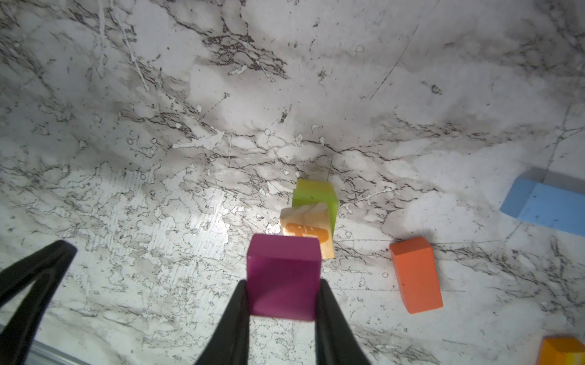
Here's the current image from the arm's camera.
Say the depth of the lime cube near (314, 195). 14.0 centimeters or so.
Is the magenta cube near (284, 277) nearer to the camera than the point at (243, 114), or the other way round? That would be the magenta cube near (284, 277).
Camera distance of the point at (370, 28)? 14.6 centimeters from the camera.
